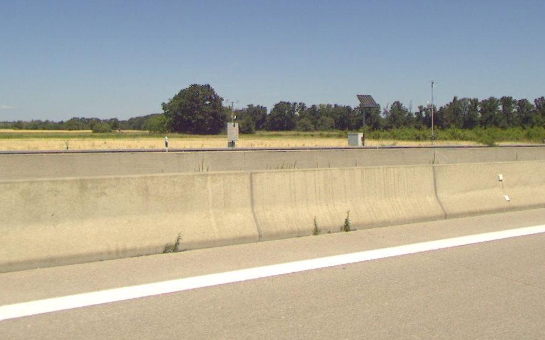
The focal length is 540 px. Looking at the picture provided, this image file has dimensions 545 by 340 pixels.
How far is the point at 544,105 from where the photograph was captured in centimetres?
7219

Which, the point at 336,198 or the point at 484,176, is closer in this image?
the point at 336,198

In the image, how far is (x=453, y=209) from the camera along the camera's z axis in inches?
353

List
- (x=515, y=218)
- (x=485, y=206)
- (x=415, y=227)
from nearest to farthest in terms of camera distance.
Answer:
(x=415, y=227) < (x=515, y=218) < (x=485, y=206)

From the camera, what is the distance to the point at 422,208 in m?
8.56

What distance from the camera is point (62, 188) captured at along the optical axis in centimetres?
554

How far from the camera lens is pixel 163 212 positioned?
622cm

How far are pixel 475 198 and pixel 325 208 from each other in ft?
10.7

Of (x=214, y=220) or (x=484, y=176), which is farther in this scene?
(x=484, y=176)

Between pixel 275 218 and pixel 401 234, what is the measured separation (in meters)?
1.63

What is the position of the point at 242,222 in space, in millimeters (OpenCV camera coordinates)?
(-383, 612, 6680)

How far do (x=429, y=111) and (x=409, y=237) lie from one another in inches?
1409

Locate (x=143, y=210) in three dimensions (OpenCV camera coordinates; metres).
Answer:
(-1.46, 0.44, 6.05)

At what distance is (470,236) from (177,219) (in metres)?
3.78

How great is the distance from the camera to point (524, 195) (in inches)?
402

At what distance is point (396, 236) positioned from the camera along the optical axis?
714 cm

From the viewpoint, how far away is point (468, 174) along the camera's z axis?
9.48 meters

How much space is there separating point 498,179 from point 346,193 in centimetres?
370

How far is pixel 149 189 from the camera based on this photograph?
6081 mm

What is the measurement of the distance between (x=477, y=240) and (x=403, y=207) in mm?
1565

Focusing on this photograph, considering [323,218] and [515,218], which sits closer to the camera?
[323,218]

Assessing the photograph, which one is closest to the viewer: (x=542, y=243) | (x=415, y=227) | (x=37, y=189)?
(x=37, y=189)

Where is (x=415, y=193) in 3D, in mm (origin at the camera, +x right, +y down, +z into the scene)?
(2221, 333, 8676)
